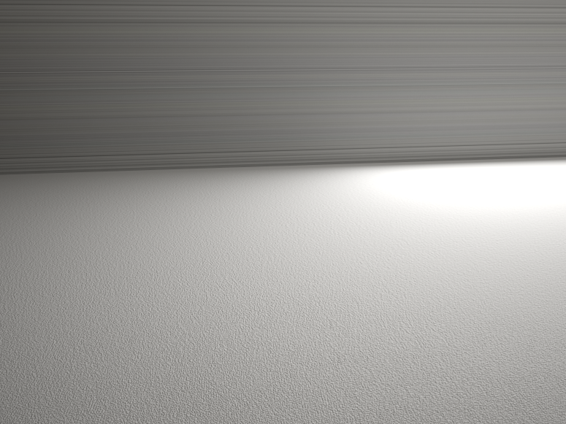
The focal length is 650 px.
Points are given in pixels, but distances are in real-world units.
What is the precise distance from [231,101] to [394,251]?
1.77m

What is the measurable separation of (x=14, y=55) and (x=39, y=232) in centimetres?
142

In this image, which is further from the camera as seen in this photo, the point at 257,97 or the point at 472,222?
the point at 257,97

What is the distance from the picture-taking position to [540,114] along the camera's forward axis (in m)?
4.06

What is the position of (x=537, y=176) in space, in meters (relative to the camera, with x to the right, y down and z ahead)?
(1.44, -0.20, 3.60)

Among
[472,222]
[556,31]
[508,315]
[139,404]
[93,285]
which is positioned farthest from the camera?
[556,31]

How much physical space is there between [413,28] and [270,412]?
295 cm

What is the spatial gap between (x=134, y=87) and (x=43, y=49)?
534 mm

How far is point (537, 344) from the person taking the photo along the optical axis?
66.7 inches

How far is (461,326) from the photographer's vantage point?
1.80m

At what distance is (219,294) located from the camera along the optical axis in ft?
6.72

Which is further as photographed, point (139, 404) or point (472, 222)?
point (472, 222)

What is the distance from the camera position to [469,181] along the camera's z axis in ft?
11.5

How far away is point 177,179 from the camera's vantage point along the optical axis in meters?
3.63

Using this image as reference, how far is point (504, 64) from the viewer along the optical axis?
3941 millimetres

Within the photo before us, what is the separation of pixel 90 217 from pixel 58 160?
1064 mm

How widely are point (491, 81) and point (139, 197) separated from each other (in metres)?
2.27

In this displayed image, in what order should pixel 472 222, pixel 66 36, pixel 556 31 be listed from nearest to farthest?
1. pixel 472 222
2. pixel 66 36
3. pixel 556 31

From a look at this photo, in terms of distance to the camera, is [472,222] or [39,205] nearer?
[472,222]

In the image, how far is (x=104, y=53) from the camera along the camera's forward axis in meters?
3.66

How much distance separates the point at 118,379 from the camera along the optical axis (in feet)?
5.18

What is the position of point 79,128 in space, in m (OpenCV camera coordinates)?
(-1.18, -0.49, 3.76)

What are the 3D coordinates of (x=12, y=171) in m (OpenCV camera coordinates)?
(-1.56, -0.24, 3.79)
